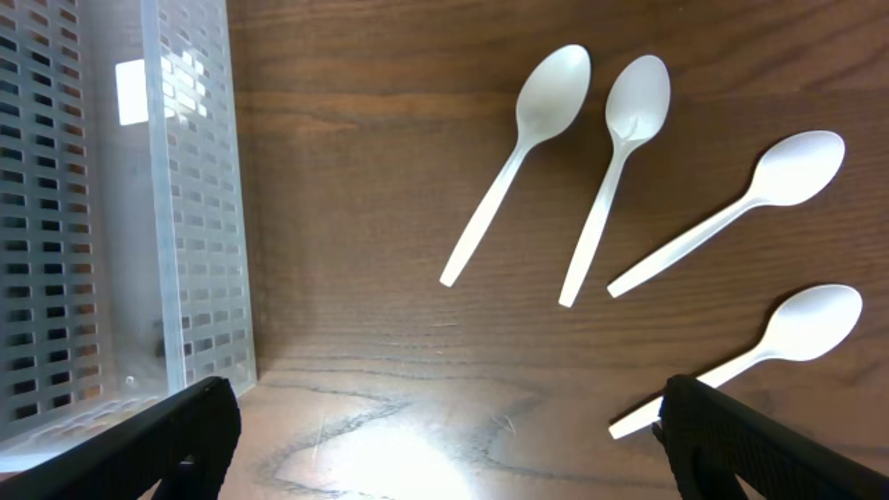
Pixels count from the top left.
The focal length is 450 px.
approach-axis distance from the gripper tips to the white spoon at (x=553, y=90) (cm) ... 22.1
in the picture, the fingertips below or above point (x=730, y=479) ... above
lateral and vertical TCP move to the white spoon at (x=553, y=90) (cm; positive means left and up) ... -6.8, 4.4
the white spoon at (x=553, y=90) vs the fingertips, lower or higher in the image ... higher
